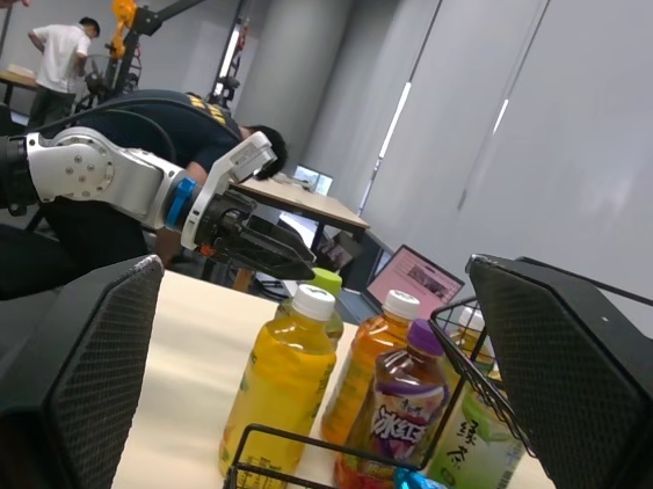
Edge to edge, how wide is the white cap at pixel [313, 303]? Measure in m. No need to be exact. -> about 0.03 metres
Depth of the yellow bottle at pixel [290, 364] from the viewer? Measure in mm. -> about 319 millimetres
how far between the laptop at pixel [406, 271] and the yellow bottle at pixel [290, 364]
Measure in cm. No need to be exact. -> about 106 centimetres
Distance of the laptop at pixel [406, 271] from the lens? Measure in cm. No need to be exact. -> about 132 centimetres
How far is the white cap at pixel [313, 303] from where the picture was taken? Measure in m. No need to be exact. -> about 0.32 metres
